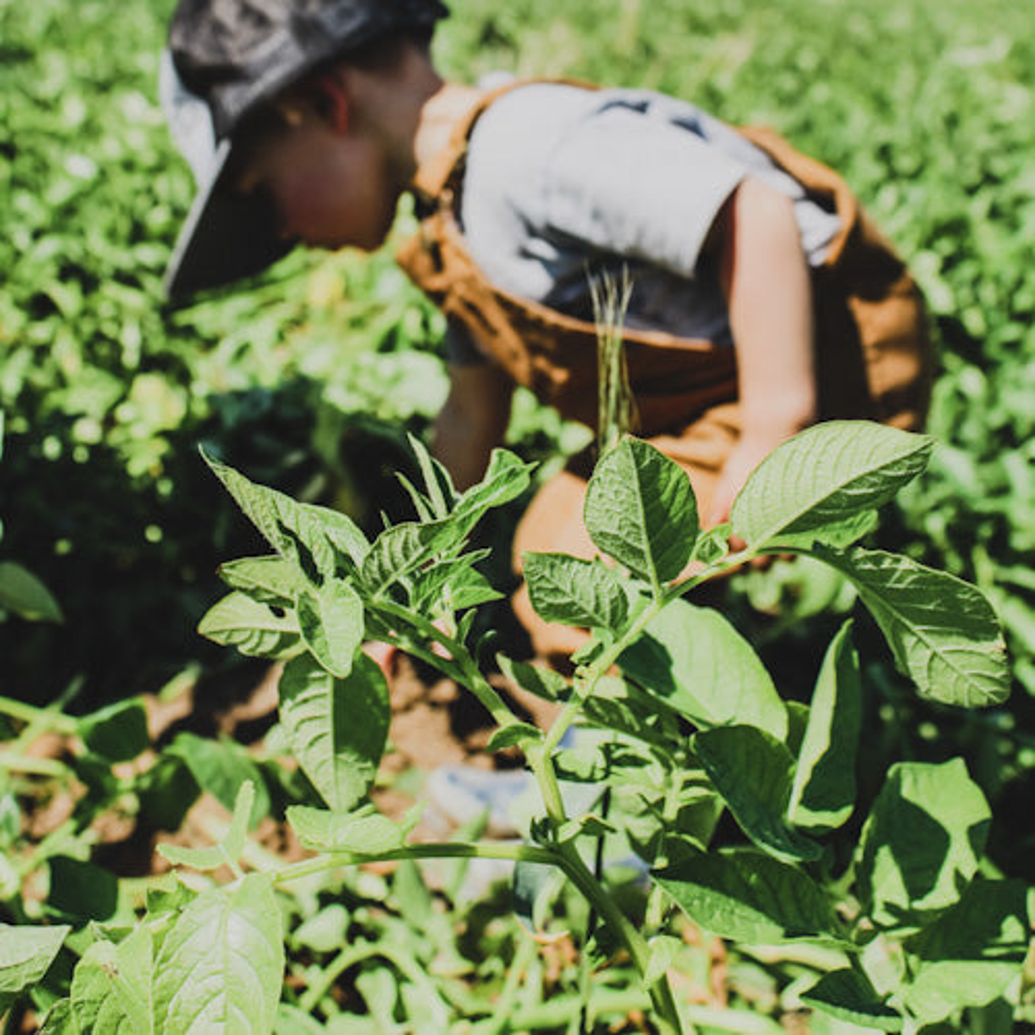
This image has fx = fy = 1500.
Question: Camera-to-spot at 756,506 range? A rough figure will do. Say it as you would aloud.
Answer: sixty-eight centimetres

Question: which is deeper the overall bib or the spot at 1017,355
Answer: the spot at 1017,355

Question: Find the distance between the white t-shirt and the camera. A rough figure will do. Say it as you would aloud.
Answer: one hundred seven centimetres

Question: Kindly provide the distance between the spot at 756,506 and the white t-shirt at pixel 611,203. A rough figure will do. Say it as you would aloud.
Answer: forty-five centimetres

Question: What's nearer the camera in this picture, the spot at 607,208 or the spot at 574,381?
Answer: the spot at 607,208

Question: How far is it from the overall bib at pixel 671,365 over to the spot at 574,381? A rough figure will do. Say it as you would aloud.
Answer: nine centimetres

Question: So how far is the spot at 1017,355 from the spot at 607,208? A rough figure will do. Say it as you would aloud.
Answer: fifty-nine centimetres

